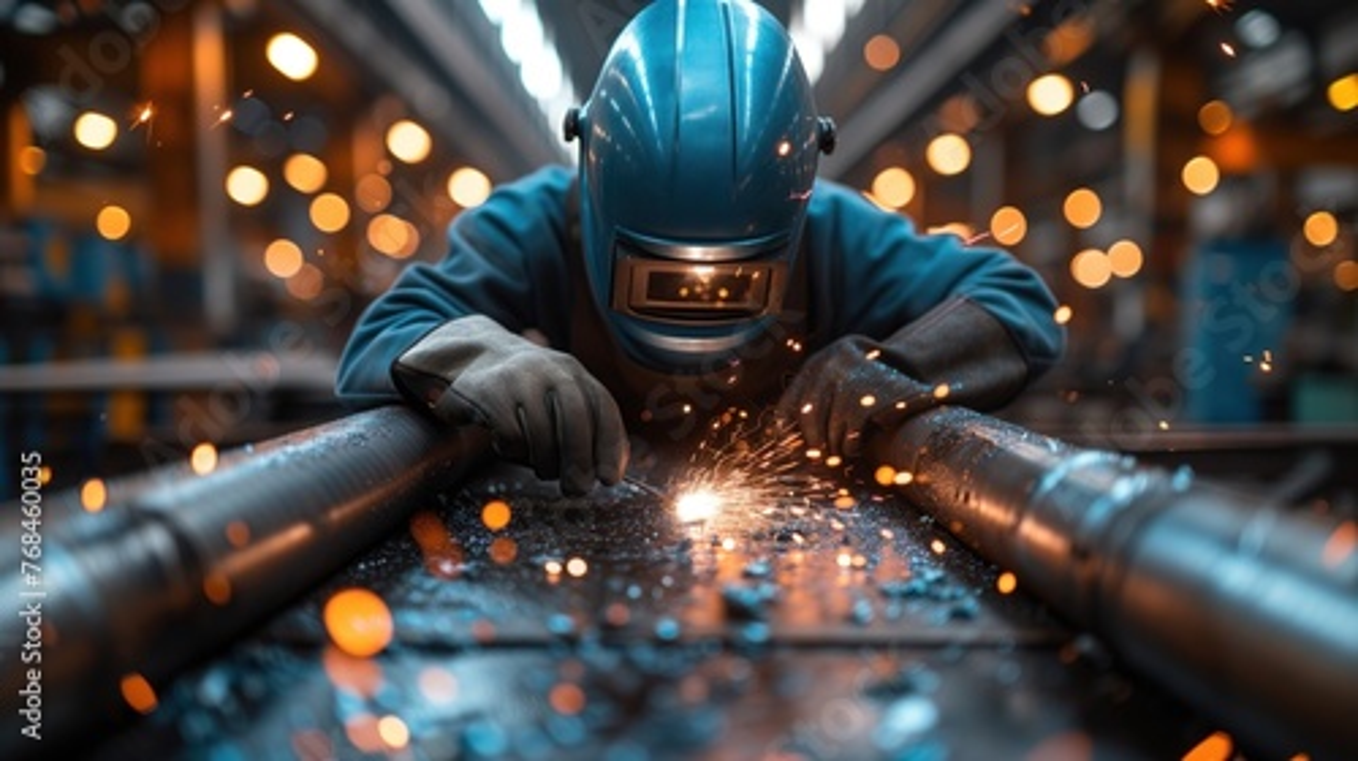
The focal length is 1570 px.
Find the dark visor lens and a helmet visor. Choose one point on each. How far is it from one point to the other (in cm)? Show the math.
Dark visor lens: pixel (704, 289), depth: about 151.6 cm
Helmet visor: pixel (699, 281), depth: about 150.9 cm
Difference across the image: about 0.9 cm
Depth difference = 151.6 - 150.9 = 0.7 cm
Straight-line distance = sqrt(difference across the image^2 + depth difference^2) = sqrt(0.9^2 + 0.7^2) = 1.1 cm
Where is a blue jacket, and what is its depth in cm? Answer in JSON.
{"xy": [555, 292], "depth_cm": 191.2}
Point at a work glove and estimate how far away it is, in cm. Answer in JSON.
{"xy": [903, 376], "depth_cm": 168.5}
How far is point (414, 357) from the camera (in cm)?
160.6
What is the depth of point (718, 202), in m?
1.483
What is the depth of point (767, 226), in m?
1.520
